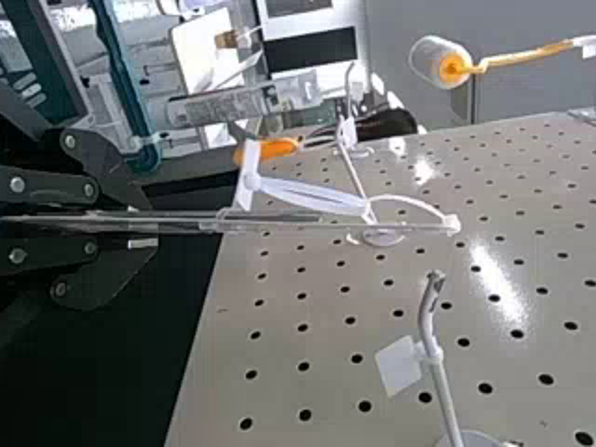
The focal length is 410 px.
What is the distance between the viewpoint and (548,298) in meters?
0.226

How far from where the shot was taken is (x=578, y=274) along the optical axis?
23.8 cm

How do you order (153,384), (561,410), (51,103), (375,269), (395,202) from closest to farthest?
(561,410)
(153,384)
(375,269)
(395,202)
(51,103)

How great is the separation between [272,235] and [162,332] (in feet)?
0.372

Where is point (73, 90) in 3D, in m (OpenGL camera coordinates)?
(-0.207, 0.123, -0.382)

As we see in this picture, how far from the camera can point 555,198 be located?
0.314 metres

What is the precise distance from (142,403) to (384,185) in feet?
0.880

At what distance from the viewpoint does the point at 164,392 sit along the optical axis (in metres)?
0.238

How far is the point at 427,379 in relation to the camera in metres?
0.198

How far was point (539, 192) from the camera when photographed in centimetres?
32.6

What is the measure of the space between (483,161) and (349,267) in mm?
206

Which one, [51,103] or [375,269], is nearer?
[375,269]

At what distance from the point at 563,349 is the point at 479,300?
5.0 centimetres

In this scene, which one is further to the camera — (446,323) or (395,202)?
(395,202)

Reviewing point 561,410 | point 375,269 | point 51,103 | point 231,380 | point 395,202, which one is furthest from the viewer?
point 51,103

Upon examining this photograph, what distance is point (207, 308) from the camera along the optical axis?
0.908 feet

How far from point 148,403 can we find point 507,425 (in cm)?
18.7

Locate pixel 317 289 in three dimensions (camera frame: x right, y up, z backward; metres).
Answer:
(0.014, -0.044, -0.272)

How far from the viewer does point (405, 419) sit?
182mm

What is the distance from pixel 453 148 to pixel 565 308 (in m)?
0.253

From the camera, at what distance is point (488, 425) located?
0.565 ft

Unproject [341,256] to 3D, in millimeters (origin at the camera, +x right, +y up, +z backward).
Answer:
(33, -24, -300)

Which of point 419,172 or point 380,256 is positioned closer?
point 380,256
